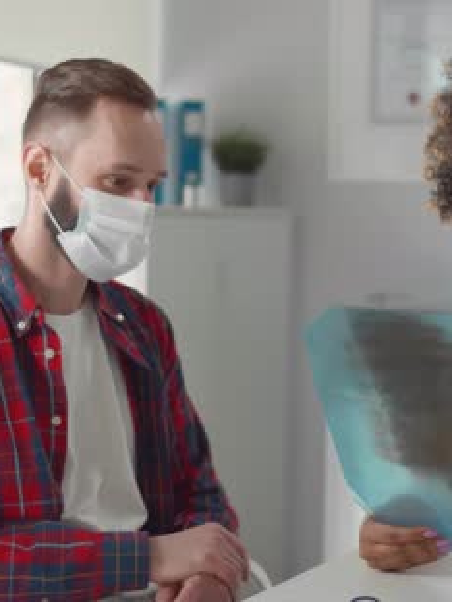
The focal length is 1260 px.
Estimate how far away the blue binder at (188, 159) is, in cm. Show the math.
Edge pixels: (191, 99), (189, 207)
True size ~ 33.2 cm
Apparent size = sqrt((191 - 189)**2 + (207 - 99)**2) = 108 px
Depth = focal length * true size / apparent size = 1260 * 33.2 / 108 = 387.3 cm
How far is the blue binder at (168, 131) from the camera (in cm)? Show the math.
Edge pixels: (166, 99), (162, 205)
True size ~ 32.8 cm
Apparent size = sqrt((166 - 162)**2 + (205 - 99)**2) = 106 px
Depth = focal length * true size / apparent size = 1260 * 32.8 / 106 = 389.9 cm
